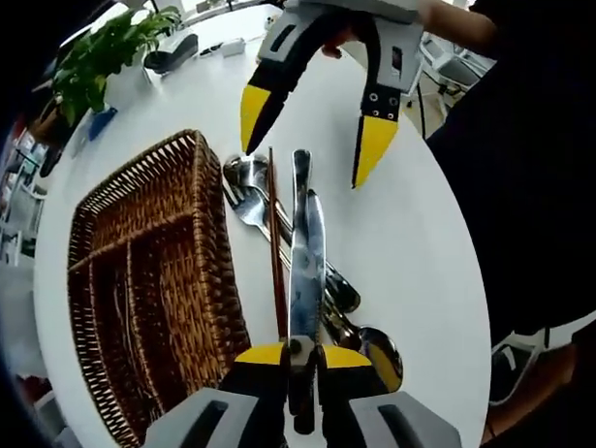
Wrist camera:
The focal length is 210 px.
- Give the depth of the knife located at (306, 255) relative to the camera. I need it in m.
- approximately 0.135 m
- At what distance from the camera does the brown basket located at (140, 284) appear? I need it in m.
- approximately 0.136 m
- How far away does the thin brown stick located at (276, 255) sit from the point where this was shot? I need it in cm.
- approximately 16.5 cm
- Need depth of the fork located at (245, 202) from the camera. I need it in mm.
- approximately 181 mm
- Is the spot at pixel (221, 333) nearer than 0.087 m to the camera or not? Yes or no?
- no
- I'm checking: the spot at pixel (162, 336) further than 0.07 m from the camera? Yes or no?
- yes
